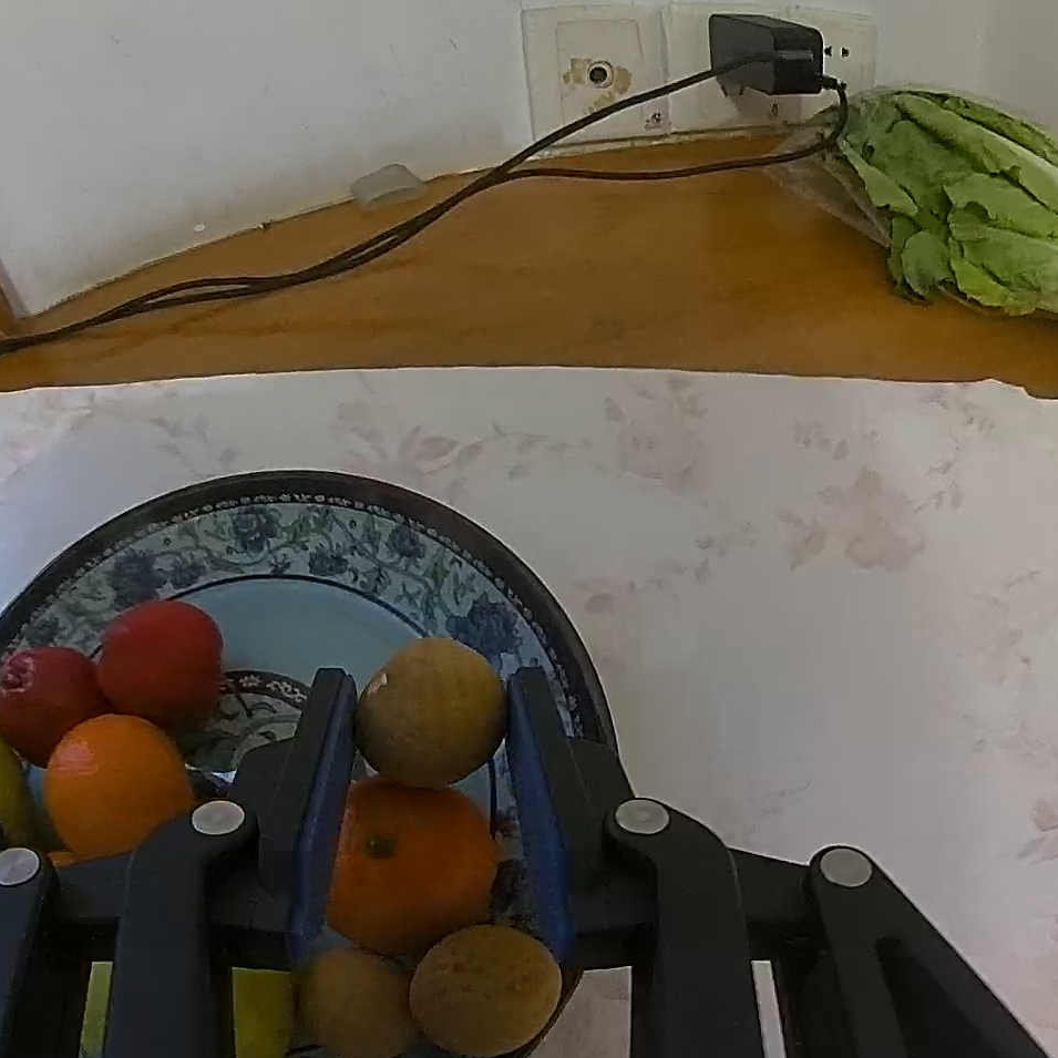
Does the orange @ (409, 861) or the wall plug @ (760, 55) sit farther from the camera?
wall plug
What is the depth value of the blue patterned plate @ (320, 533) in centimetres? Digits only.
18.4
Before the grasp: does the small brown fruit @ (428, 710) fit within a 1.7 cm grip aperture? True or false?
False
